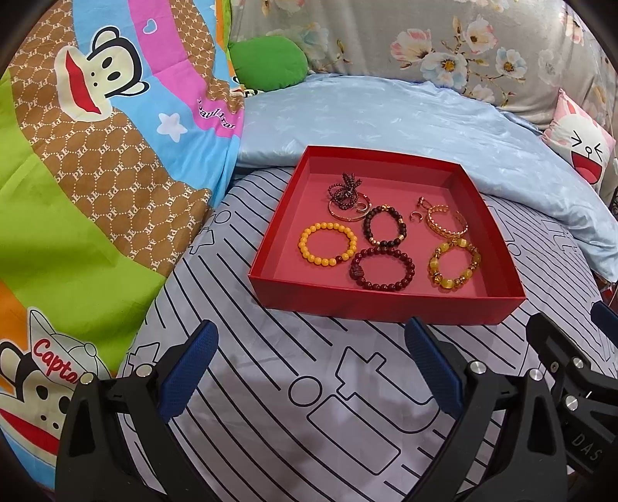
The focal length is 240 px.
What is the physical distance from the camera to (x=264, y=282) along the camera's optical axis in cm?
17.6

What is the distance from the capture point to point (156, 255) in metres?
0.25

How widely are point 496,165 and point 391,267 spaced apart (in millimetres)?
339

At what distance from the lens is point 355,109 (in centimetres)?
49.9

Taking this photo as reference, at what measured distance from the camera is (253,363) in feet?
0.58

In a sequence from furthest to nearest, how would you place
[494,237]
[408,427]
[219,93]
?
[219,93] > [494,237] > [408,427]

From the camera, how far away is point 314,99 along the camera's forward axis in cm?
58.1

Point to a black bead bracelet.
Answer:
(385, 226)

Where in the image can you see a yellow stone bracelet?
[456, 267]

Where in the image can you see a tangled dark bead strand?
[344, 189]

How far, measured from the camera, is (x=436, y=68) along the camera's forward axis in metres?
0.68

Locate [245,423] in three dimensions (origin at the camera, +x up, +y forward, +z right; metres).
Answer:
(-0.130, 0.141, -0.048)

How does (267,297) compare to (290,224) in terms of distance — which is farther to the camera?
(290,224)

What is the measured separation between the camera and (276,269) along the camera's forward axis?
23.7 cm

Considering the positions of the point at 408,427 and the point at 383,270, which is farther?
the point at 383,270

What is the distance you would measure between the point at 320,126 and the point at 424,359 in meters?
0.42

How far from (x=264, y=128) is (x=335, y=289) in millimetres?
374

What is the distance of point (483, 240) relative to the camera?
22.1 cm

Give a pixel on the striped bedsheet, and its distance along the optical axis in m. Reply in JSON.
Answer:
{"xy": [270, 367], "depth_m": 0.173}

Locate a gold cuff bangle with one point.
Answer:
[446, 222]

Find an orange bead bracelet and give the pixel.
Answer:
[327,243]

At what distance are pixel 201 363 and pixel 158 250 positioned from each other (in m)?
0.23

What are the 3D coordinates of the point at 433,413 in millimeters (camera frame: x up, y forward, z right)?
(-126, 134, 97)
